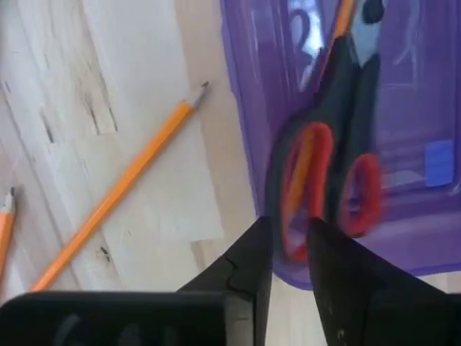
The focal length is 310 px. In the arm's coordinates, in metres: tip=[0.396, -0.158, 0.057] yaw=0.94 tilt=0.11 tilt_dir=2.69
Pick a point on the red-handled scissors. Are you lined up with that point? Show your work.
Red-handled scissors: pixel (329, 183)
Going straight down, the gripper lands at: (284, 196)
Gap right in the image: about 0.023 m
Gap up in the image: about 0.003 m
Image right, in the arm's axes = (cos(yaw), sin(yaw)) = (cos(0.94), sin(0.94)) = (0.590, 0.808)
Image up, in the arm's axes = (-sin(yaw), cos(yaw)) = (-0.808, 0.590)
Move = gap right * image right + gap up * image up = 0.023 * (0.590, 0.808) + 0.003 * (-0.808, 0.590) = (0.011, 0.020) m
New position = tip + move = (0.396, -0.158) + (0.011, 0.020) = (0.407, -0.138) m
Length of the move = sqrt(0.011^2 + 0.020^2) = 0.023 m
Lined up (within 0.02 m)? 0.023 >= 0.02, so no
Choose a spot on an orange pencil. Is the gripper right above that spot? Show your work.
Orange pencil: pixel (344, 14)
Going straight down, the gripper lands at: (284, 196)
Gap right in the image: about 0.027 m
Gap up in the image: about 0.082 m
Image right, in the arm's axes = (cos(yaw), sin(yaw)) = (cos(0.94), sin(0.94)) = (0.590, 0.808)
Image up, in the arm's axes = (-sin(yaw), cos(yaw)) = (-0.808, 0.590)
Move = gap right * image right + gap up * image up = 0.027 * (0.590, 0.808) + 0.082 * (-0.808, 0.590) = (-0.050, 0.070) m
New position = tip + move = (0.396, -0.158) + (-0.050, 0.070) = (0.346, -0.088) m
Length of the move = sqrt((-0.050)^2 + 0.070^2) = 0.086 m
Lined up (within 0.02 m)? 0.086 >= 0.02, so no
